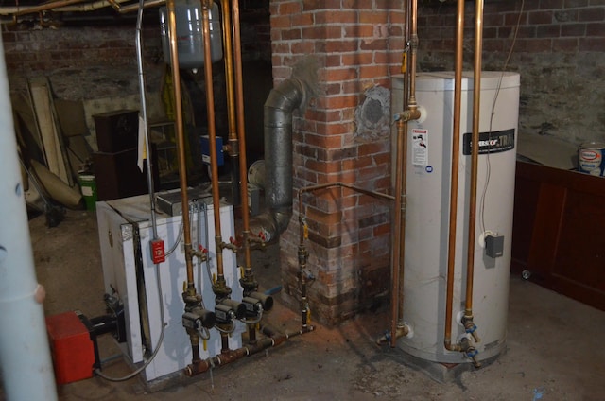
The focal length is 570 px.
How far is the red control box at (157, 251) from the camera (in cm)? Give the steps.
Edges: (156, 239), (159, 263)
True span ≈ 9.6 cm
Span in the image = √((159 - 156)² + (263 - 239)²) = 24 px
Distance = focal length × true span / span in the image = 570 × 9.6 / 24 = 228.0 cm
